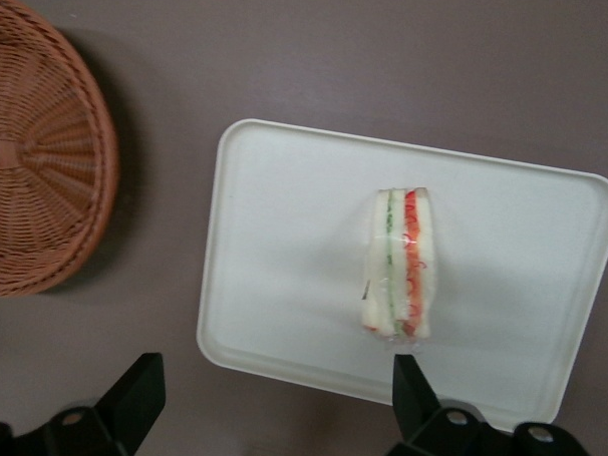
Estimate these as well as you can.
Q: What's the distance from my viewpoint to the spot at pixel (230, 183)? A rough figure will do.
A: 16 inches
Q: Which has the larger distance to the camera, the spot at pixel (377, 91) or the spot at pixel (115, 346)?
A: the spot at pixel (115, 346)
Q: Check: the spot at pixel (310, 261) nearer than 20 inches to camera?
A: yes
